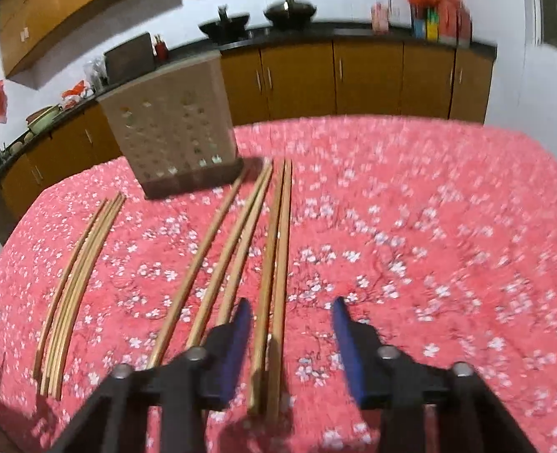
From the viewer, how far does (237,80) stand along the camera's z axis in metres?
1.193

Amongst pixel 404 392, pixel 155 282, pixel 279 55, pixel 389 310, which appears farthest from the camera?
pixel 279 55

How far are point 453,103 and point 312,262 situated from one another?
1.765 m

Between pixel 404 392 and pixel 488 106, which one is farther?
pixel 488 106

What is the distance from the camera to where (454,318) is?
13.4 centimetres

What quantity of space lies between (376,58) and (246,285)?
1.460m

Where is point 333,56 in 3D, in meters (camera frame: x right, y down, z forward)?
(0.275, -0.912, 1.122)

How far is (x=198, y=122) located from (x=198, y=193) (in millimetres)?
82

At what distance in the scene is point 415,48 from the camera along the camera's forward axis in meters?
1.048

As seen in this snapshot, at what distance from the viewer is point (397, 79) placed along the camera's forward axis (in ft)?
3.926

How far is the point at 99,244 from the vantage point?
241mm

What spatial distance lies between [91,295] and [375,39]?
5.051 feet

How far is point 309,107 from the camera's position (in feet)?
4.350

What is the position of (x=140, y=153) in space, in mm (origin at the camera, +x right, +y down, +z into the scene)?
(-157, -84, 253)

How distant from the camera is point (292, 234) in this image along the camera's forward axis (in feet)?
0.699

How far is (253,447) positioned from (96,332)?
15.7 centimetres

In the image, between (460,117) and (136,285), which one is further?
(460,117)

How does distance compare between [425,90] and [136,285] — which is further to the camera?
[425,90]

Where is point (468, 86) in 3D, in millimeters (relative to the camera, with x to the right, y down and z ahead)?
(1226, -958, 1152)

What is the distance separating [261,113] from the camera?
1.339m

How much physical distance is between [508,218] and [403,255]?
5.81 inches

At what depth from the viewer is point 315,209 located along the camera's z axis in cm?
23.2

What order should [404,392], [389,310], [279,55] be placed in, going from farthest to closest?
[279,55], [389,310], [404,392]
